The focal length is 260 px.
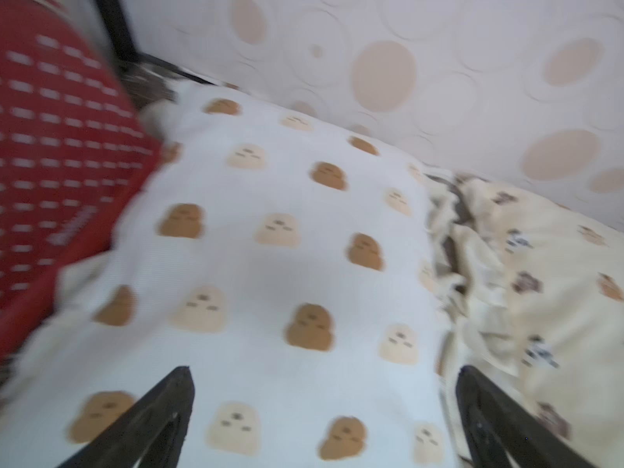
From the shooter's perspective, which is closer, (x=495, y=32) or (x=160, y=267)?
(x=160, y=267)

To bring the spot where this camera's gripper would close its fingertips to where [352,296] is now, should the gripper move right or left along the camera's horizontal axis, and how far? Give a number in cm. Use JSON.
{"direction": "right", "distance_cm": 3.1}

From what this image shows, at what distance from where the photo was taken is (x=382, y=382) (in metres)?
0.216

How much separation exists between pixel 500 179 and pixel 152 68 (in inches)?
26.54

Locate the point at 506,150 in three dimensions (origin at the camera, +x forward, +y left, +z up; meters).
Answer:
(0.459, -0.355, 0.143)

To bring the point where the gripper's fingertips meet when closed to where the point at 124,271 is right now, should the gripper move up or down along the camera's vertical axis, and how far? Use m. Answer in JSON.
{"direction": "up", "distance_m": 0.023}

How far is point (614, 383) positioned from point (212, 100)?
0.497 m

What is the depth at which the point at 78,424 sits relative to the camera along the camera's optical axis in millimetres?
167

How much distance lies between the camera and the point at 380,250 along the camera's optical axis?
0.251 m

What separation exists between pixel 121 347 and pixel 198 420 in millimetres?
70

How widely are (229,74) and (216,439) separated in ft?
1.620

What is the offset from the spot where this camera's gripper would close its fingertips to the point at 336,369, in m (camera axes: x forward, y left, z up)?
(0.111, -0.015, -0.050)

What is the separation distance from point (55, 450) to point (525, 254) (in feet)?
1.577

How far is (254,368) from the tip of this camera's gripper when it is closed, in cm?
11.8

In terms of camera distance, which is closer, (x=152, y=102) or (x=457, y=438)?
(x=457, y=438)

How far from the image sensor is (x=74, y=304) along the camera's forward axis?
0.643 feet

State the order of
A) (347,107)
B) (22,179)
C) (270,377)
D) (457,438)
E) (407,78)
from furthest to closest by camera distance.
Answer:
1. (347,107)
2. (407,78)
3. (457,438)
4. (22,179)
5. (270,377)

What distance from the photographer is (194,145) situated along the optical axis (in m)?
0.260

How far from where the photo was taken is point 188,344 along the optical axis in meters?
0.191

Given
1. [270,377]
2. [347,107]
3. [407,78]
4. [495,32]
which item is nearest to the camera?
[270,377]

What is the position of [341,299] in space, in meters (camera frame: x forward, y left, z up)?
(0.220, -0.025, -0.052)

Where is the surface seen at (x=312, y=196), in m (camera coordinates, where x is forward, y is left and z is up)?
(0.251, -0.001, 0.034)

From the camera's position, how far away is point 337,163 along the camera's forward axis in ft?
0.934

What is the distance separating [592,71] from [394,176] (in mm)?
322

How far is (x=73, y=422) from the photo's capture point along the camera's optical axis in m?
0.167

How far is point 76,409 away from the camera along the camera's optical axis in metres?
0.169

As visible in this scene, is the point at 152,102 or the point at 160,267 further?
the point at 152,102
